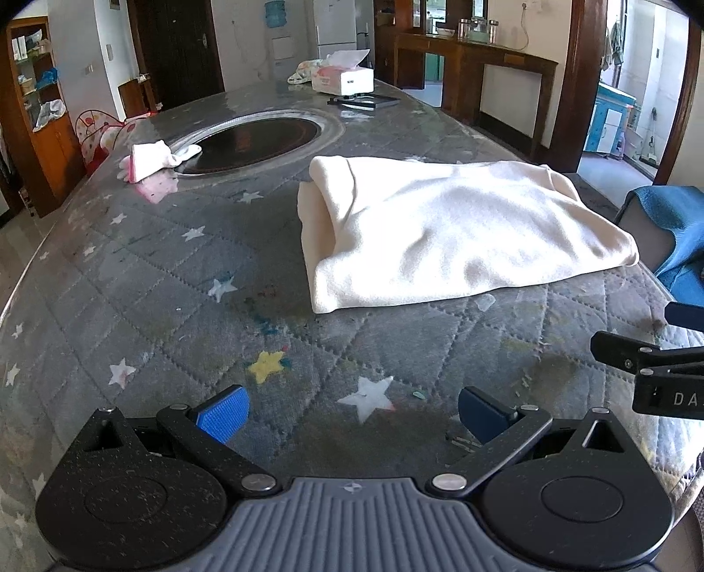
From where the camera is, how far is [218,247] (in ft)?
0.829

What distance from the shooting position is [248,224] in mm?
270

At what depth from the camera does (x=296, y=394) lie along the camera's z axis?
0.166 m

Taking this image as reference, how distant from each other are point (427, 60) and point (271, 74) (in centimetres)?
195.7

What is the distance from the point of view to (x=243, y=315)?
0.666 ft

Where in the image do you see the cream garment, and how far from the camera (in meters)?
(445, 233), 0.211 meters

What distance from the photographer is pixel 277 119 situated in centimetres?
49.6

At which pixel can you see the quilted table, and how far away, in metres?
(185, 280), 0.228 metres

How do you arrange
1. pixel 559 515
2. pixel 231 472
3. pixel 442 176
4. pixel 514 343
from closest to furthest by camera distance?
pixel 559 515
pixel 231 472
pixel 514 343
pixel 442 176

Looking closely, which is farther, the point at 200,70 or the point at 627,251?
the point at 200,70

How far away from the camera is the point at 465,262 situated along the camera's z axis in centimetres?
19.8

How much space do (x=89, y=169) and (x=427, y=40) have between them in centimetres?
323.0

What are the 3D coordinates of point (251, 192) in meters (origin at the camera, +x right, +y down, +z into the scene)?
(-0.106, -0.119, 0.310)

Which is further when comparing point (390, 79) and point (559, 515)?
point (390, 79)

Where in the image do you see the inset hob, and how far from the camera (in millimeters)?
(258, 141), 426 millimeters

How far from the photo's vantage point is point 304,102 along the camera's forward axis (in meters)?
0.567

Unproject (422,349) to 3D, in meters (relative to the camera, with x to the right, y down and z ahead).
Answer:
(0.038, 0.022, 0.182)

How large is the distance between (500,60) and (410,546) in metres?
2.016

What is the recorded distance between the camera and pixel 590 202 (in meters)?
1.560

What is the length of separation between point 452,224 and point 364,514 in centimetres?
20.7
